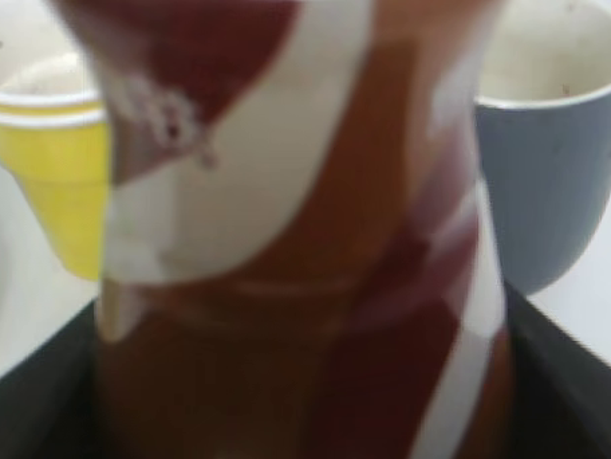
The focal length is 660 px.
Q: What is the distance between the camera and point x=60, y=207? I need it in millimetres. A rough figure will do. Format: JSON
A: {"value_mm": 196}
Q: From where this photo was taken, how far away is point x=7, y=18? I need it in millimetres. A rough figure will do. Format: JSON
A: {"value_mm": 199}
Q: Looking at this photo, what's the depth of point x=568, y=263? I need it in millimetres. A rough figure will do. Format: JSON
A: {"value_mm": 206}
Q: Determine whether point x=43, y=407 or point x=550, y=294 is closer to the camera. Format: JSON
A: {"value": "point x=43, y=407"}
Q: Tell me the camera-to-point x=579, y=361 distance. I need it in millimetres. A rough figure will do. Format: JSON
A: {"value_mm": 88}
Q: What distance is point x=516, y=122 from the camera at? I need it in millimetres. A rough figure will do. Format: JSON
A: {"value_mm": 159}
